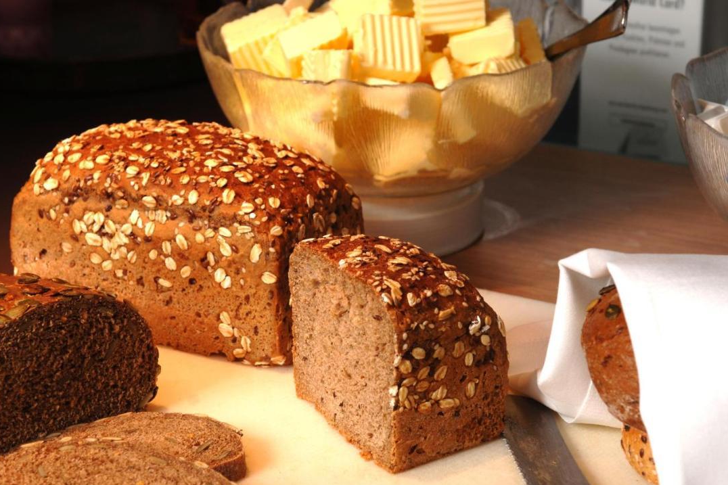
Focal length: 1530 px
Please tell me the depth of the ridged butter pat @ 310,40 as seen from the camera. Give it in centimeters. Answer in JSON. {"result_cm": 94.4}
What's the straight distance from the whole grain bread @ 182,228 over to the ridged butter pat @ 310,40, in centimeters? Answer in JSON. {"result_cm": 16.3}
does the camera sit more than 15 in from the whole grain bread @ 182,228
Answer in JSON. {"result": true}
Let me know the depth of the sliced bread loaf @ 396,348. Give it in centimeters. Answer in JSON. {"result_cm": 75.3}
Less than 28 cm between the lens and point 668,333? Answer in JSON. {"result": false}
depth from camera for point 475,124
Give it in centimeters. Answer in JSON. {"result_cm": 93.3}
